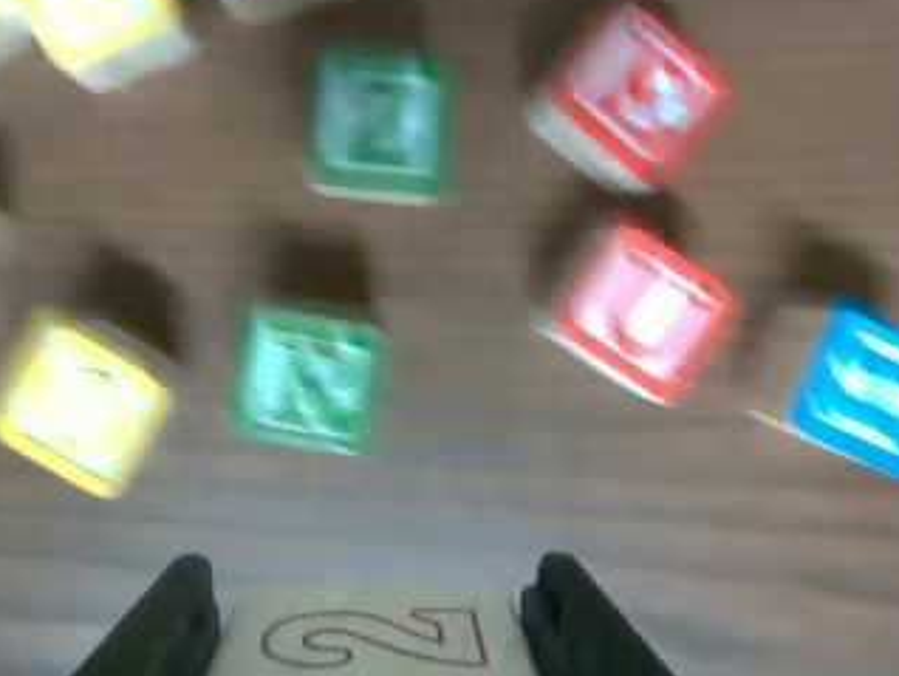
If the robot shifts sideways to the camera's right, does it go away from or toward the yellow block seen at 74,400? Away from.
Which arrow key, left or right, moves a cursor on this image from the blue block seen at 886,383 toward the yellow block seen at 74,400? Left.
